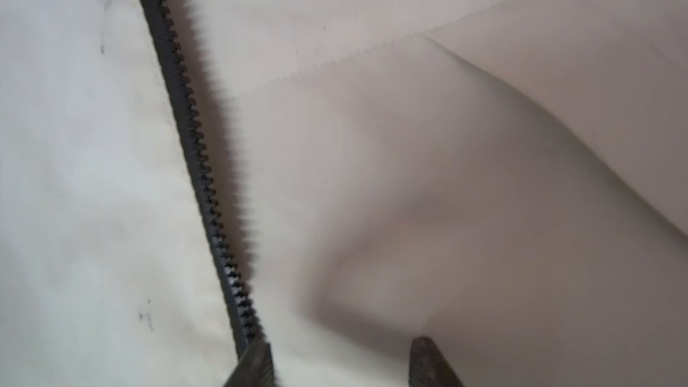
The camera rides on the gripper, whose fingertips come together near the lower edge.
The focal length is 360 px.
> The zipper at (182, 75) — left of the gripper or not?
Yes
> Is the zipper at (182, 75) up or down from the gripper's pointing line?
up
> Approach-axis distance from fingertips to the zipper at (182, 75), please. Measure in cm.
5.8
